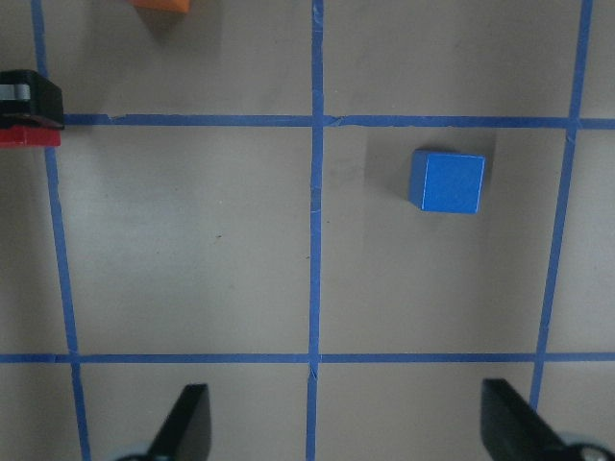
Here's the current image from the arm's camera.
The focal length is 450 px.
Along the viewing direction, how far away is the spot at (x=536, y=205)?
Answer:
About 434 mm.
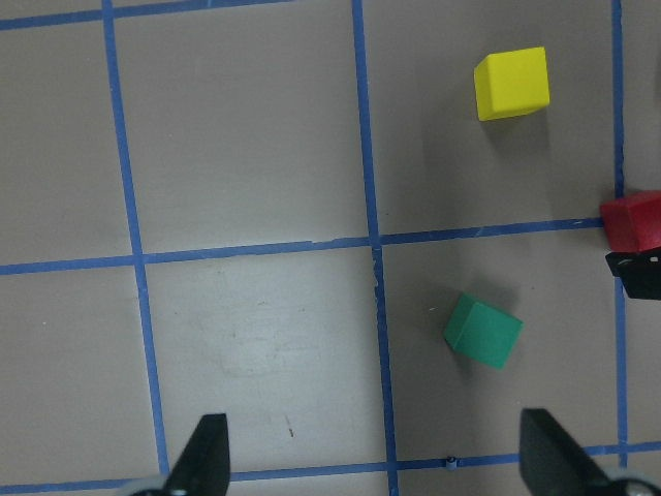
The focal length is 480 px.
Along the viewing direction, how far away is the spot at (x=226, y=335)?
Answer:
About 494 mm.
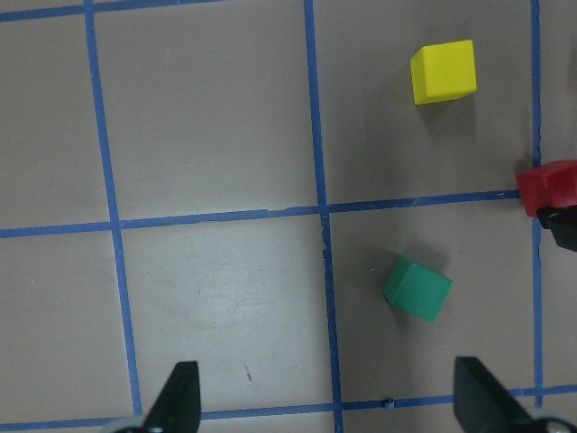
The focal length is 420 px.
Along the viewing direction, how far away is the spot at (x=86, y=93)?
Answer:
About 466 mm.
